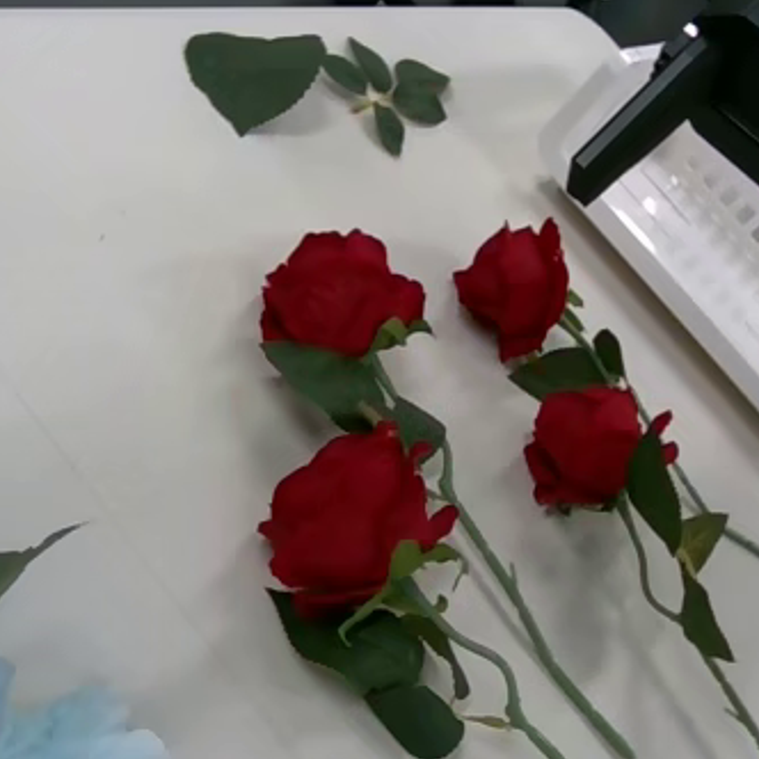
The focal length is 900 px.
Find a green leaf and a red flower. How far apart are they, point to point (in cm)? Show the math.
Green leaf: pixel (245, 85), depth ≈ 57.3 cm
Red flower: pixel (341, 526), depth ≈ 36.5 cm
Offset in the image plane ≈ 27.0 cm
Depth offset = 57.3 - 36.5 = 20.8 cm
Distance = √(offset in the image plane² + depth offset²) = √(27.0² + 20.8²) = 34.1 cm
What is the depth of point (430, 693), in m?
0.391
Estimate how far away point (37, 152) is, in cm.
45.3
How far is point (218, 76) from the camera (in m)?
0.570
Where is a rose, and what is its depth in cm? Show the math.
Position in the image: (330, 289)
Edge pixels: (268, 277), (423, 307)
Size in the image = √((423 - 268)² + (307 - 277)²) = 158 px
Real size ≈ 8.1 cm
Depth = focal length · real size / size in the image = 900 · 8.1 / 158 = 46.1 cm
